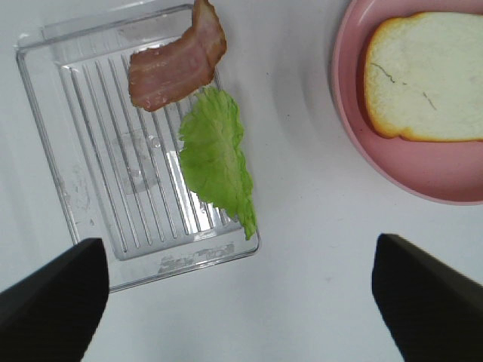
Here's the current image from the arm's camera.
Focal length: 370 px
* **wrist-cam TCP alignment to the bacon strip:** 5.5cm left / 3.5cm up
* **the pink plate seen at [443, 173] distance from lens:** 31.8cm
* **fingertip approach distance the bacon strip:** 21.1cm
* **the pink plate left-right relation to gripper:** right
